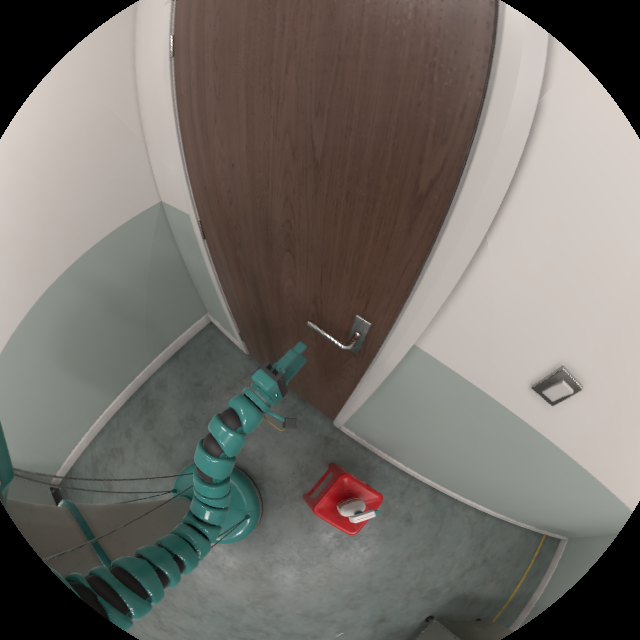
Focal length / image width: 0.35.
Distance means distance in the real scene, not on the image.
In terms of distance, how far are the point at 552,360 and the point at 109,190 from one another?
5.262ft

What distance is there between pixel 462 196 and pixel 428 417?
24.05 inches

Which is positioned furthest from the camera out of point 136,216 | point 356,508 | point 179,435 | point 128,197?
point 179,435

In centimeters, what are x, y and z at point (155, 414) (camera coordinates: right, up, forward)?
(-122.2, -70.2, 122.2)

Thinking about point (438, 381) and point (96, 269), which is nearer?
point (438, 381)

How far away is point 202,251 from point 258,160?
2.043 ft

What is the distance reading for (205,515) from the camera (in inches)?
12.58

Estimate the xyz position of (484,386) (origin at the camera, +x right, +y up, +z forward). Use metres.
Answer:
(0.348, -0.141, 0.364)

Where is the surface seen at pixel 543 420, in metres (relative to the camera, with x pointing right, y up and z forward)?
(0.506, -0.228, 0.278)

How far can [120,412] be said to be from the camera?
115.9 centimetres

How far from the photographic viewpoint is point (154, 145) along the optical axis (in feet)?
1.83

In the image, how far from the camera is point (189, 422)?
1238mm

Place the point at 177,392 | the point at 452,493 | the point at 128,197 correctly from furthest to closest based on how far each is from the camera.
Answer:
1. the point at 177,392
2. the point at 452,493
3. the point at 128,197

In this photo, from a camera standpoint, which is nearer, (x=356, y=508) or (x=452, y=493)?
(x=356, y=508)

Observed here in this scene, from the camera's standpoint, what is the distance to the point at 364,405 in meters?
0.82

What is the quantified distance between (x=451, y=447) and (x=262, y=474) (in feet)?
3.56

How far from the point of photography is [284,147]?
12.28 inches

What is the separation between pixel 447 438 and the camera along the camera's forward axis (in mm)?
586

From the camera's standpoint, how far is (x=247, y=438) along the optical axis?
4.045ft

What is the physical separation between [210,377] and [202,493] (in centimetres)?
125.8

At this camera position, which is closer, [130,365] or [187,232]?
[187,232]

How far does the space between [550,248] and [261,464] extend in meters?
1.54

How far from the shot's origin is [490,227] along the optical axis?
0.20 metres
